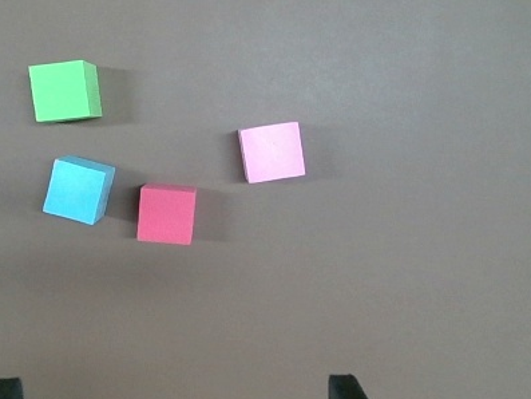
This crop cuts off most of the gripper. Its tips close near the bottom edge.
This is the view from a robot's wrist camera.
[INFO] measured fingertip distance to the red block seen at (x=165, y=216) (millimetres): 413
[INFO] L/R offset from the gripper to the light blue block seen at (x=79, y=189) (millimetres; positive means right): -131
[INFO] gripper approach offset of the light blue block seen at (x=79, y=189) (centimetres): 41
